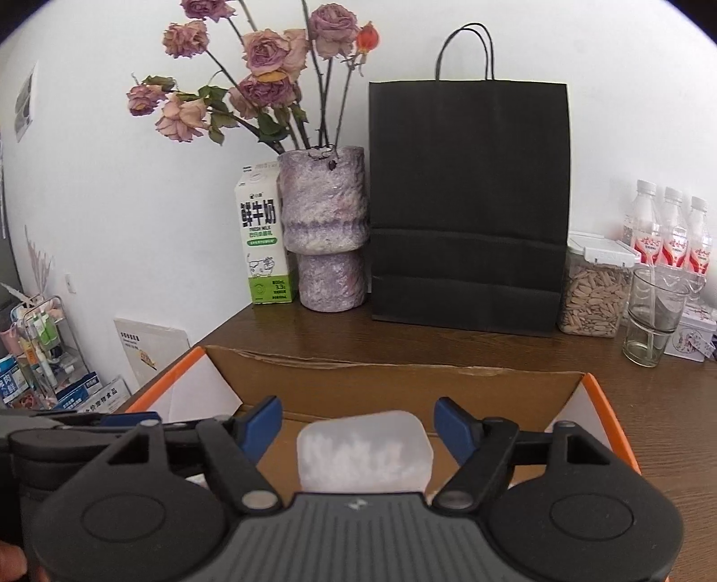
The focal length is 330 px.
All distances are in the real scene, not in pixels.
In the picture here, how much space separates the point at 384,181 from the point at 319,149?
9.7 centimetres

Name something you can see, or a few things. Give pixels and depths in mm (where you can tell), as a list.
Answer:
- translucent tub (365,450)
- box (403,381): 255 mm

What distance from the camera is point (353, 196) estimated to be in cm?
43.5

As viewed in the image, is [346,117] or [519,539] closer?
[519,539]

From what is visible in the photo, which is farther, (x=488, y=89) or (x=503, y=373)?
(x=488, y=89)

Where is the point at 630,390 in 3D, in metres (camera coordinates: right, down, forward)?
(0.308, 0.076, 0.280)

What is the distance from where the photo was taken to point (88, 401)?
3.237 feet

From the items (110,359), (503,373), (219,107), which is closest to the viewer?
(503,373)

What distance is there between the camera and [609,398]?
277 mm

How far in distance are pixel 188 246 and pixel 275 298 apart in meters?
0.328

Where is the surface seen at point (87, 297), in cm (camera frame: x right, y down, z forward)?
(-109.1, -10.7, 100.3)

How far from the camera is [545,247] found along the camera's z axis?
0.353m

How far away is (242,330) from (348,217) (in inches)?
8.94

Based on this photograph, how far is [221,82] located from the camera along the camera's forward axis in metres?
0.486

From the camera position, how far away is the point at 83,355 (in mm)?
1250

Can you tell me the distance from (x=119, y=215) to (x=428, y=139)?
2.846 ft

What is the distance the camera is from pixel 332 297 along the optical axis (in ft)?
1.639

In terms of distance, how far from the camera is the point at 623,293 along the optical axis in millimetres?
343
